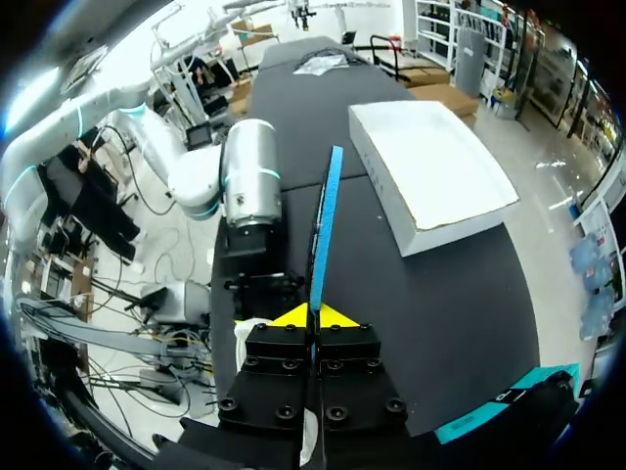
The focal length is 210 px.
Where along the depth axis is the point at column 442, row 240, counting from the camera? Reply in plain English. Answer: About 1.1 ft from the camera.
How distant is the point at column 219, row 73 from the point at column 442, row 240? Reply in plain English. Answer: About 15.1 ft, straight-line.
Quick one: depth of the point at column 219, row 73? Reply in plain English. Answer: I'd say 9.6 ft.
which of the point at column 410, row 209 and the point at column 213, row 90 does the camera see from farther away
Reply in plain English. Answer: Farther: the point at column 213, row 90
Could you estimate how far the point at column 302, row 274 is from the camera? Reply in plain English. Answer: It's roughly 1.3 ft from the lens.
